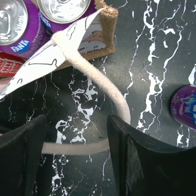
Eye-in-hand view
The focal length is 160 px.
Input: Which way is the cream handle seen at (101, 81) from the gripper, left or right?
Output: right
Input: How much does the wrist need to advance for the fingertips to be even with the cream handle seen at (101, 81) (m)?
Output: 0.017
